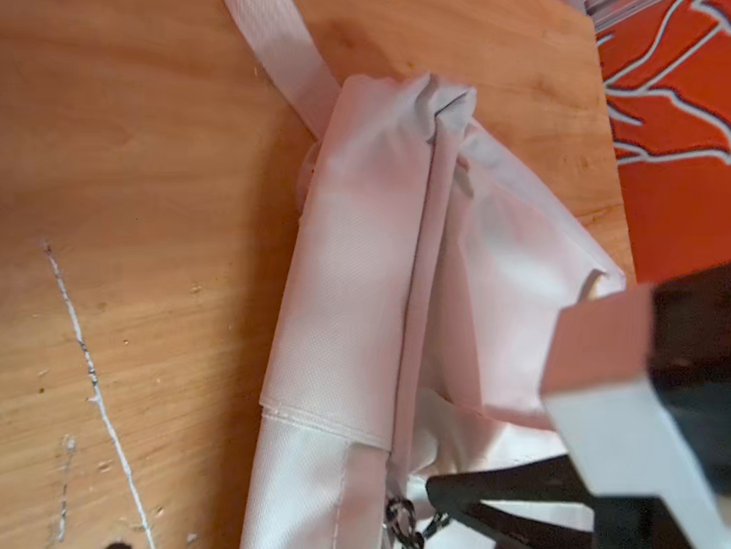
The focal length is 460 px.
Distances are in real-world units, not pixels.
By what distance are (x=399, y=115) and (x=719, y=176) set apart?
19.66 inches

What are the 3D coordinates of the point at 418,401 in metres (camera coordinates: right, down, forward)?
(0.023, 0.055, 0.216)

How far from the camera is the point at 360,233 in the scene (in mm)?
198

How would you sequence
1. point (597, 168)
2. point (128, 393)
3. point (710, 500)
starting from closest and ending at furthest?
point (710, 500)
point (128, 393)
point (597, 168)

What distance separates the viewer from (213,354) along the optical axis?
0.615 feet

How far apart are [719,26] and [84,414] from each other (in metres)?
0.685

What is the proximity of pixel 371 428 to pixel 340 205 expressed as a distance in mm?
86

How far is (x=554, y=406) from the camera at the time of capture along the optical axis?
3.67 inches

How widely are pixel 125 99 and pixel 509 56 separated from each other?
0.330m

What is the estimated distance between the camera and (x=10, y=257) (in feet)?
0.461

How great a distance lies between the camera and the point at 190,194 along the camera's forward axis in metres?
0.190

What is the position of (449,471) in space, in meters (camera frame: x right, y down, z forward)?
(0.038, 0.086, 0.218)

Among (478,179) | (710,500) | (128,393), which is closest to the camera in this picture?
(710,500)

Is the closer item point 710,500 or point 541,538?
point 710,500

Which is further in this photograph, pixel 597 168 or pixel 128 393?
pixel 597 168

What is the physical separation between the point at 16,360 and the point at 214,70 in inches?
5.54

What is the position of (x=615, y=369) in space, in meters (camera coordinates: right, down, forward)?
(0.044, 0.016, 0.088)

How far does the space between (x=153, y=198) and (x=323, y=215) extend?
0.069 metres

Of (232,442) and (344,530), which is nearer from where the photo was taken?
(344,530)

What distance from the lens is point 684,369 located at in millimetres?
81

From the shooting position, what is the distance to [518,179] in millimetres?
310

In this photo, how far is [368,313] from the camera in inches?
7.60

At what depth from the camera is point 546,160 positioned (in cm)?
43.1
